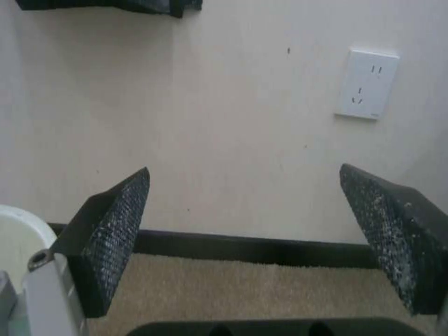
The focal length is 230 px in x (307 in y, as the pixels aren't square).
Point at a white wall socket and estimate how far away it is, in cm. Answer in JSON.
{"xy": [371, 70], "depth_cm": 38.6}
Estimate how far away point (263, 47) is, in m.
0.373
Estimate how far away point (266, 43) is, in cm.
37.1
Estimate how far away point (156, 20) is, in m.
0.366
